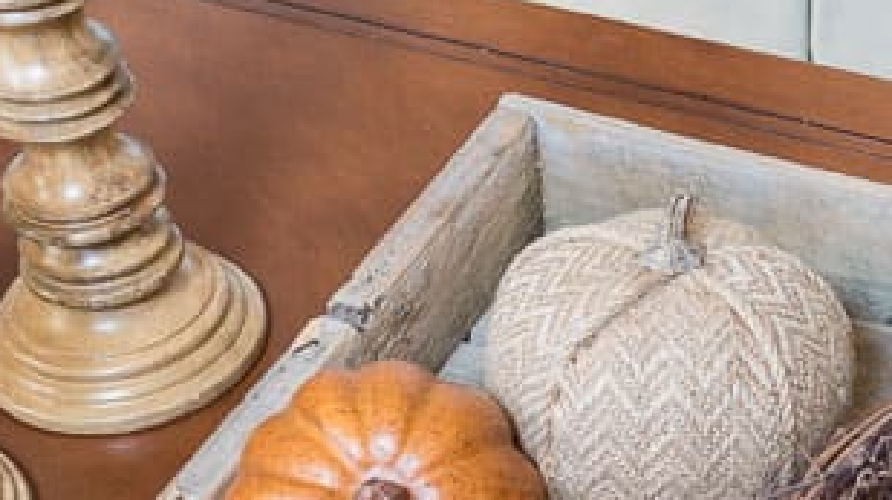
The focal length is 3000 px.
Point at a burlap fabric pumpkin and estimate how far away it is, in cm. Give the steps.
Location: (665, 371)
Opposite edges: (489, 345), (844, 397)
Apparent size = sqrt((844 - 489)^2 + (397 - 345)^2) = 359 px
Actual size: about 12.7 cm
Distance = focal length * actual size / apparent size = 3000 * 12.7 / 359 = 106.1 cm
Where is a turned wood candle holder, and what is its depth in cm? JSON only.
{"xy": [70, 163], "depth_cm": 110.3}
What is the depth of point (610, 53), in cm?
130.3
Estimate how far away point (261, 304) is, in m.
1.191
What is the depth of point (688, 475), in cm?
105.5
